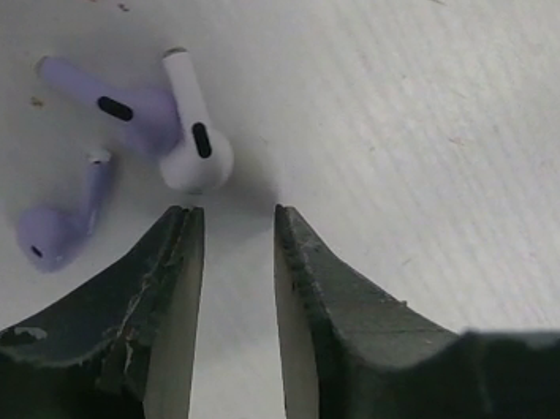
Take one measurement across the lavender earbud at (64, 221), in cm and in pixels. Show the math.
Actual size ≈ 2.6 cm
Opposite edges: (27, 254), (113, 178)
Size in pixels = sqrt((113 - 27)^2 + (254 - 178)^2) = 115 px
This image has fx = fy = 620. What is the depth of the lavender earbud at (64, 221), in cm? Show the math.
Distance = focal length * actual size / size in pixels = 620 * 2.6 / 115 = 14.0 cm
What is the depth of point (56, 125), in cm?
14.1
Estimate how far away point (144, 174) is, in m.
0.148
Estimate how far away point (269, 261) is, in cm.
16.0
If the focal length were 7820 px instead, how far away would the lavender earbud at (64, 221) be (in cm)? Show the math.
Distance = focal length * actual size / size in pixels = 7820 * 2.6 / 115 = 176.8 cm
